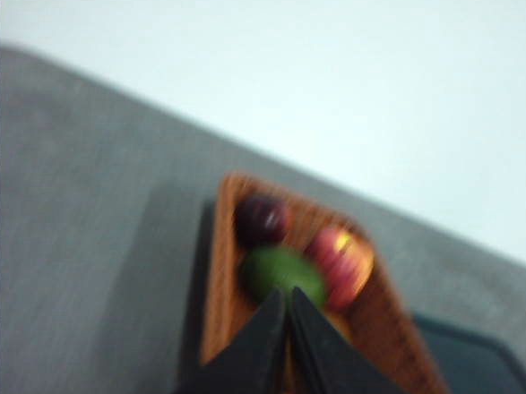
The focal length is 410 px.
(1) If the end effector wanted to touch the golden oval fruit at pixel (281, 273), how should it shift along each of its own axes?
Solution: left 0.7cm, down 11.1cm, forward 20.4cm
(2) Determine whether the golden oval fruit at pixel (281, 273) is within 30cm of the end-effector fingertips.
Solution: yes
